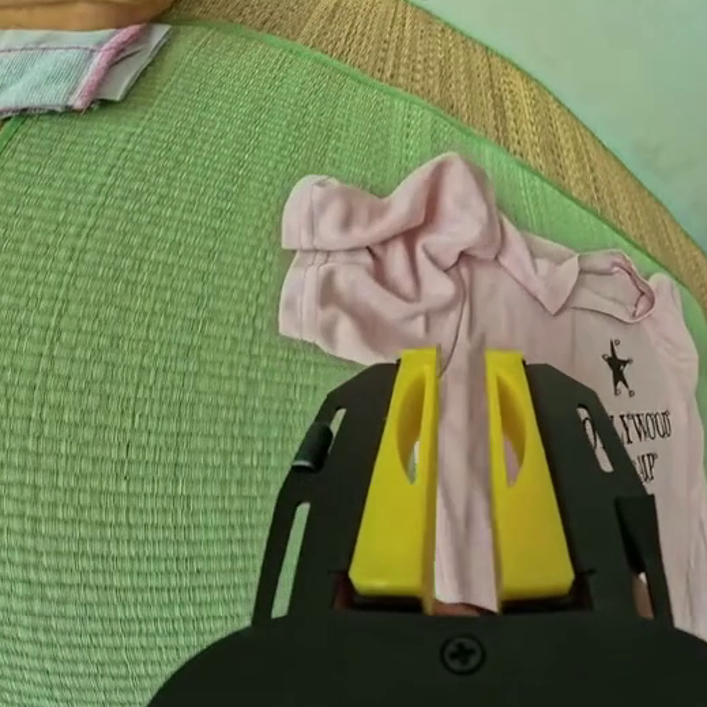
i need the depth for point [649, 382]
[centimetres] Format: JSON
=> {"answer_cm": 50}
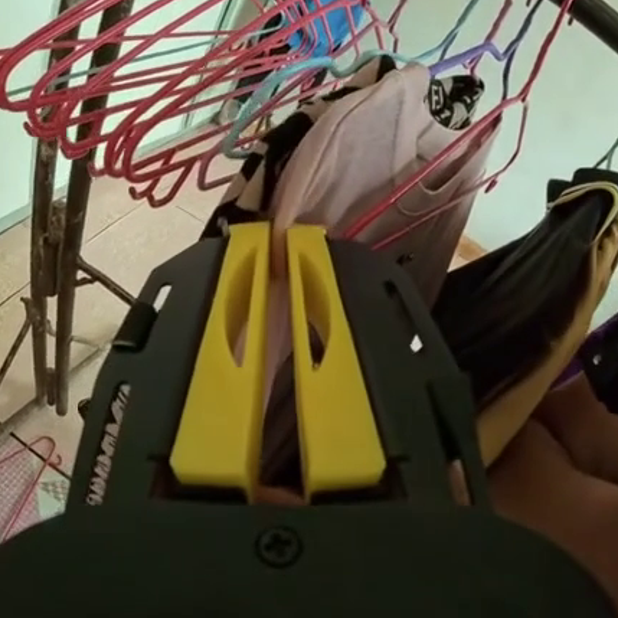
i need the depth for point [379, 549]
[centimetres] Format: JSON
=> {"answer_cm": 5}
